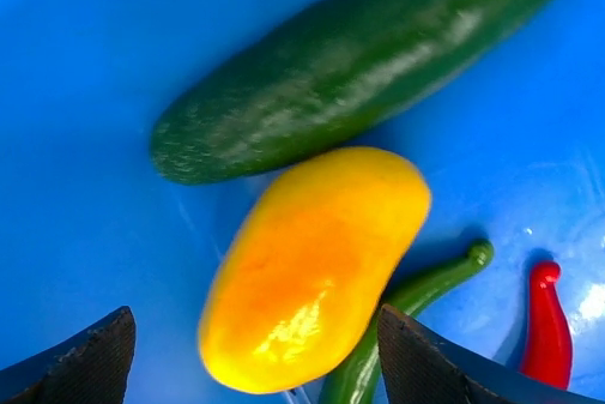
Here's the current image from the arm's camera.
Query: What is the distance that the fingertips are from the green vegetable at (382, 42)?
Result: 0.097 m.
